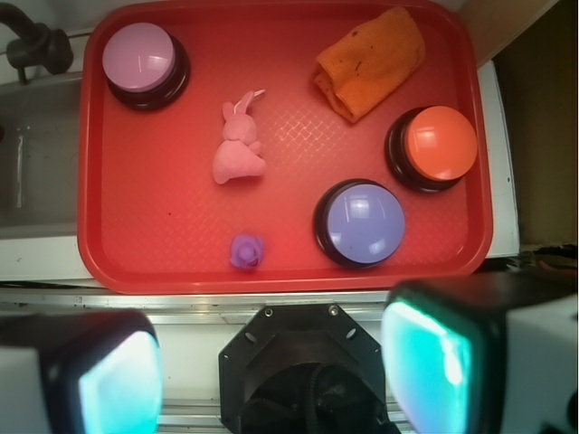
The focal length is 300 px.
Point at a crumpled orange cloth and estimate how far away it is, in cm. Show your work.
Pixel: (371, 61)
Edge pixels: (326, 96), (418, 29)
Apparent size = sqrt((418 - 326)^2 + (96 - 29)^2) = 114 px
Actual size: about 10.7 cm
Distance = focal length * actual size / apparent size = 300 * 10.7 / 114 = 28.2 cm
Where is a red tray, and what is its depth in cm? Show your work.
Pixel: (182, 262)
Edge pixels: (80, 147), (485, 147)
Apparent size = 485 - 80 = 405 px
Actual size: about 39.6 cm
Distance = focal length * actual size / apparent size = 300 * 39.6 / 405 = 29.3 cm
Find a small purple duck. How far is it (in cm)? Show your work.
Pixel: (246, 250)
Edge pixels: (246, 234), (246, 269)
Apparent size = 269 - 234 = 35 px
Actual size: about 3.2 cm
Distance = focal length * actual size / apparent size = 300 * 3.2 / 35 = 27.4 cm
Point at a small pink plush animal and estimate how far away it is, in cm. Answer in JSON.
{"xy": [240, 145], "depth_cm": 26.0}
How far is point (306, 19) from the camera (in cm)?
30.4
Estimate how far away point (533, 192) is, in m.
0.29
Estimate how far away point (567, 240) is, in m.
0.26
